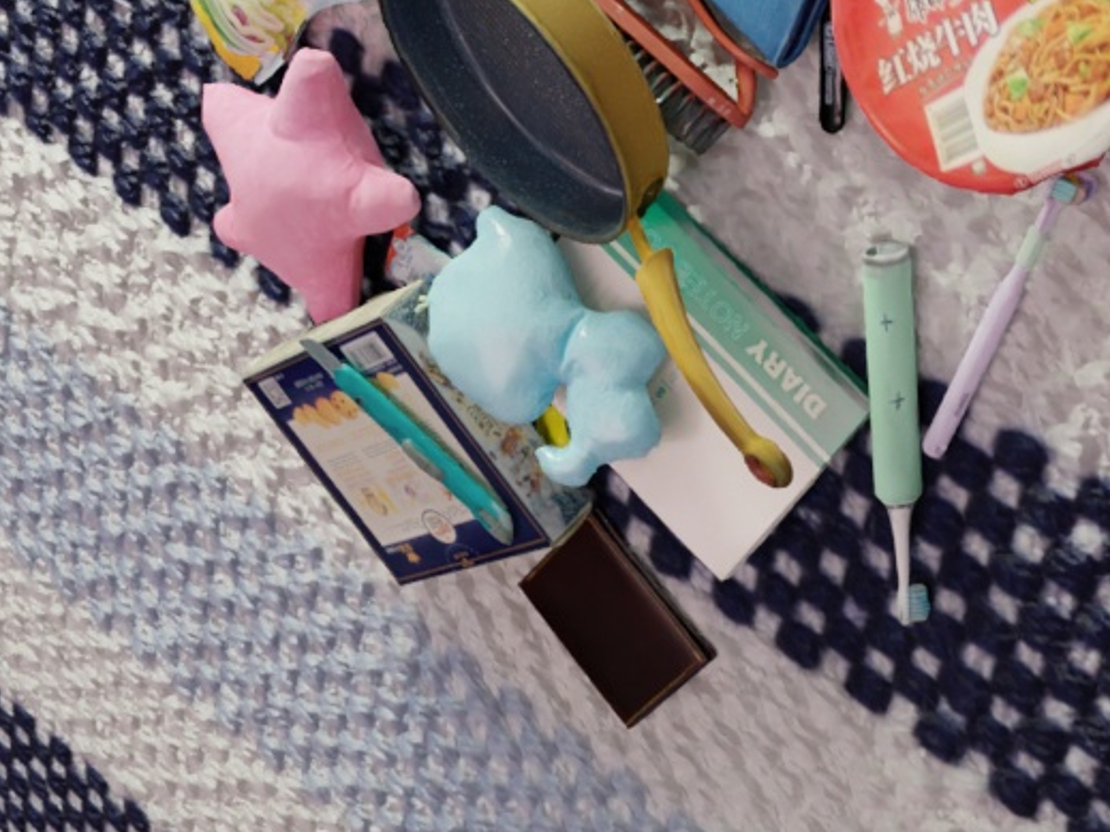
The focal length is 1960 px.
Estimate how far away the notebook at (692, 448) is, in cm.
113.3
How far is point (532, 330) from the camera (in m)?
1.109
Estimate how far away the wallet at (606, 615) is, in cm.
125.6
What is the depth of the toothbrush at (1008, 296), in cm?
100.9
